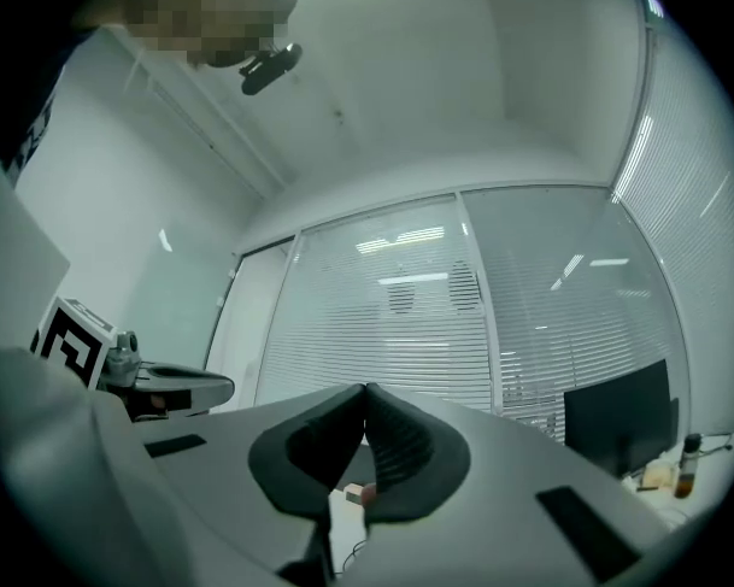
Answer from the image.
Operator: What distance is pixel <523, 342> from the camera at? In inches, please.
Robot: The camera is 24.0 inches from pixel <523, 342>.
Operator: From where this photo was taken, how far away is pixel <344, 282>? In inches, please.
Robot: About 43.5 inches from the camera.
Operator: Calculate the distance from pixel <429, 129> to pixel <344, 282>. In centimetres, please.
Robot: It comes to 202.2 centimetres.
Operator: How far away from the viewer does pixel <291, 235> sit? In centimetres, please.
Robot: I'd estimate 154.8 centimetres.
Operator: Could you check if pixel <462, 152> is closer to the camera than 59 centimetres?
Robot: nope
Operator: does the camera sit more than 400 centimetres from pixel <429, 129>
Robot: nope
